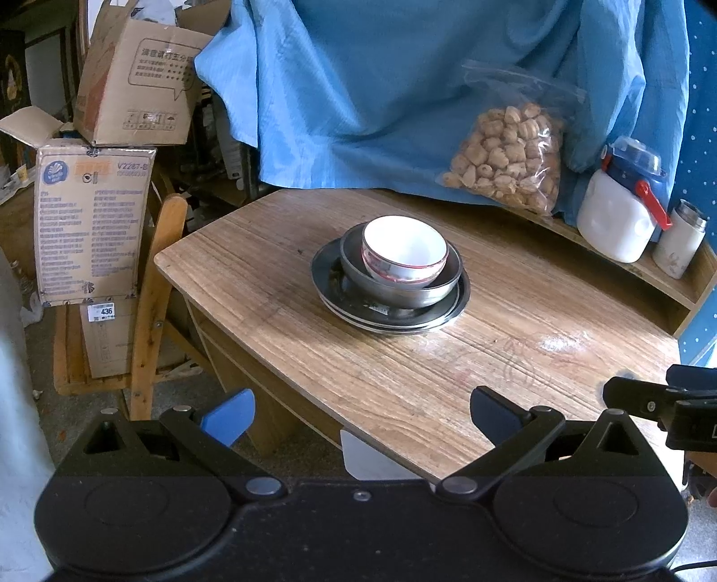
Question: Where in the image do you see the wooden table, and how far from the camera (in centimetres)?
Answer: 493,357, 31.9 centimeters

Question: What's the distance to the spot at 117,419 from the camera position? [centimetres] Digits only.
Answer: 7.2

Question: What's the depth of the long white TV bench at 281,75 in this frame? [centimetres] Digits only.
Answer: no long white TV bench in this image

